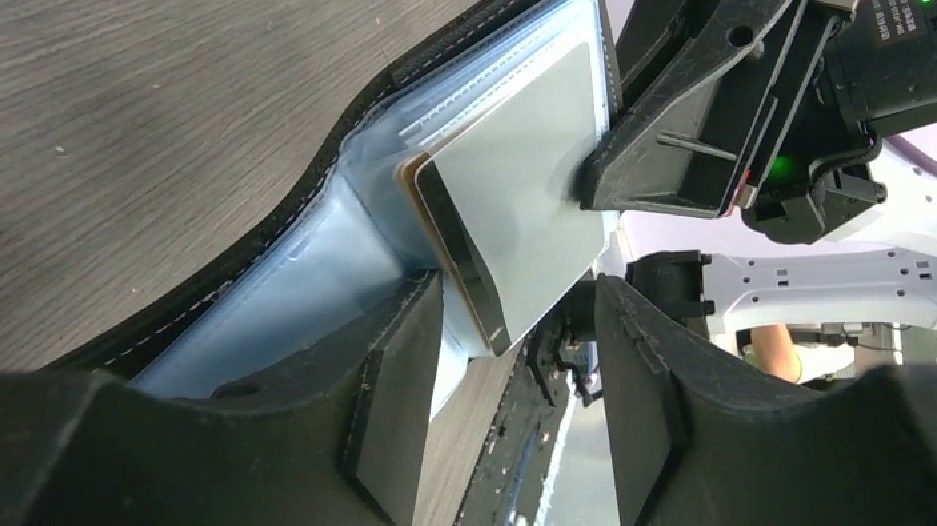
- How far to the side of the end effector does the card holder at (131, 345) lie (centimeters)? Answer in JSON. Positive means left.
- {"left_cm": 5.9}
